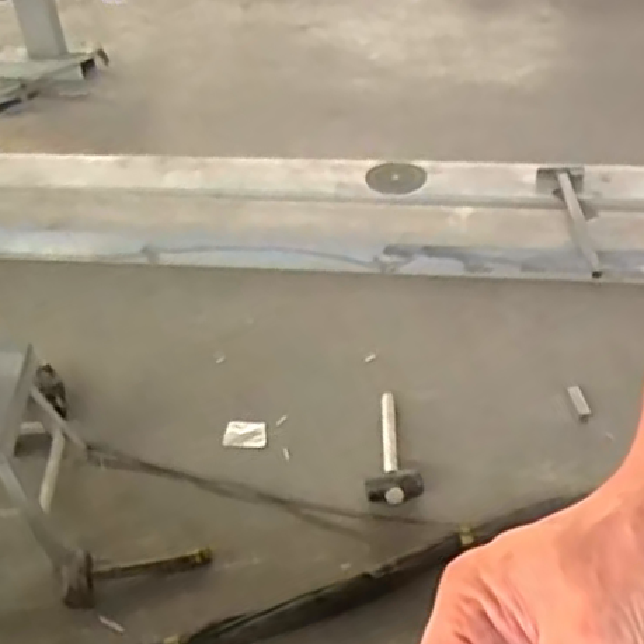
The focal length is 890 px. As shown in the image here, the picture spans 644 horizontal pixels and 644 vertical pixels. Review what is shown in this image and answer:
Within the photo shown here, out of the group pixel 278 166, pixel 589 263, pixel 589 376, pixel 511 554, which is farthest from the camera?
pixel 589 376

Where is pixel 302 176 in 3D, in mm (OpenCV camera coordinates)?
(-34, -257, 1610)

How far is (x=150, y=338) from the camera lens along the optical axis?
1911 millimetres

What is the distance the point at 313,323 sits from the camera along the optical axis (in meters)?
1.953

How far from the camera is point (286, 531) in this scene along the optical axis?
161.4 centimetres

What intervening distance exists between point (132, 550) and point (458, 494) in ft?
1.985

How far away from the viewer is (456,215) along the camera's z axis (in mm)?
1503

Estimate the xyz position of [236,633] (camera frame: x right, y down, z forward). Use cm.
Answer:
(-14.4, 52.1, 146.3)

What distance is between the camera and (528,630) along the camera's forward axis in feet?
0.941

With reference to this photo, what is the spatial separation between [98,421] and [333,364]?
50.1 cm

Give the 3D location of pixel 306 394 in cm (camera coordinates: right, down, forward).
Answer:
(-3.3, 15.6, 189.2)

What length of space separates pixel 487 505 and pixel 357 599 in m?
0.312

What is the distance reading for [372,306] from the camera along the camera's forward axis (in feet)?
6.446

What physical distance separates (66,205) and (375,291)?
677 mm

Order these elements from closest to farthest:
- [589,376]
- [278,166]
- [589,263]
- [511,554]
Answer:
[511,554]
[589,263]
[278,166]
[589,376]

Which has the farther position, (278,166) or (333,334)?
(333,334)

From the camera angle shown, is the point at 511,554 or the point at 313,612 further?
the point at 313,612

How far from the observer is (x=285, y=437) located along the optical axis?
1.848 metres

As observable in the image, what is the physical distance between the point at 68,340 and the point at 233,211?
520 mm

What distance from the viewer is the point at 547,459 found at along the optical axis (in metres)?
1.703

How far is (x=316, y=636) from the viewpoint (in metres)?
1.461

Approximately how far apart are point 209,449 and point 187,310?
0.311 m

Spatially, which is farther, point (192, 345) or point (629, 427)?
point (192, 345)
